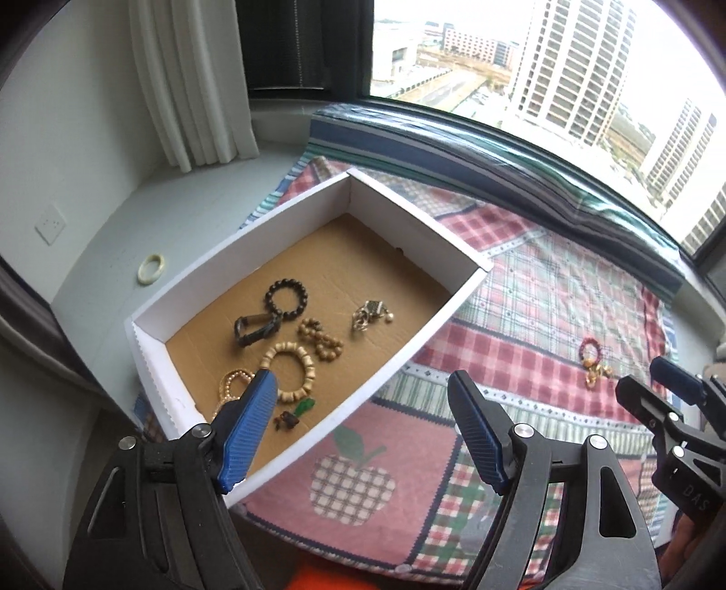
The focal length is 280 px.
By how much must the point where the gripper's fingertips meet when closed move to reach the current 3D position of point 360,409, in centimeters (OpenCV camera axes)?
(0.0, 11.5, 23.6)

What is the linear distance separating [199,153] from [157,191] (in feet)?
0.56

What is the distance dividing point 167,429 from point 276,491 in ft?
0.54

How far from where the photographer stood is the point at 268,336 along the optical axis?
394mm

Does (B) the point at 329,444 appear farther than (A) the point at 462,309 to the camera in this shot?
No

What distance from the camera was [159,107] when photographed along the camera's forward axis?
465 millimetres

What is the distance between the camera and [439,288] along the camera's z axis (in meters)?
0.47

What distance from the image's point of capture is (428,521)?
28.0 centimetres

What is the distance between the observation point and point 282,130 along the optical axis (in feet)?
2.20

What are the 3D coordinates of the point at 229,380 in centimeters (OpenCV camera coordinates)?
(-19.5, 11.9, 37.4)

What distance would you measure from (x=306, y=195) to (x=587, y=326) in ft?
1.98

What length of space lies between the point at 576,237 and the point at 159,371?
2.956 feet

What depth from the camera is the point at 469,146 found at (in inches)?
20.87

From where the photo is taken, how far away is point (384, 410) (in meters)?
0.37

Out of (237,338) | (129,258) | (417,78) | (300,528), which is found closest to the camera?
(300,528)

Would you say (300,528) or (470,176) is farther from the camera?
(470,176)

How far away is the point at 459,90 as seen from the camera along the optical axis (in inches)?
21.23

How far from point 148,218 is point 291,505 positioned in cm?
73.9

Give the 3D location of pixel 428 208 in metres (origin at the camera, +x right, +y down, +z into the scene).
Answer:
(0.145, -0.197, 0.565)

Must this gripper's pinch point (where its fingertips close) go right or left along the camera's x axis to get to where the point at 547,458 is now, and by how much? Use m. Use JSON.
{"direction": "right", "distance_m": 0.053}

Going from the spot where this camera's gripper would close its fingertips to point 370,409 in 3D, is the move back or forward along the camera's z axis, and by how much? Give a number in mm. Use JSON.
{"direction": "forward", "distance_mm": 236}

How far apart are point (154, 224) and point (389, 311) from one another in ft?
2.04

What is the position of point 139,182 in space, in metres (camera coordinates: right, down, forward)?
(-0.732, -0.390, 0.647)

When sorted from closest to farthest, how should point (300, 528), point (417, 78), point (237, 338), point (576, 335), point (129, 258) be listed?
point (300, 528), point (237, 338), point (576, 335), point (129, 258), point (417, 78)

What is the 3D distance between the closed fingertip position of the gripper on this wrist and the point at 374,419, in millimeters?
264

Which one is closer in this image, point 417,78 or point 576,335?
point 576,335

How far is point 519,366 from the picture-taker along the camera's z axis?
396 millimetres
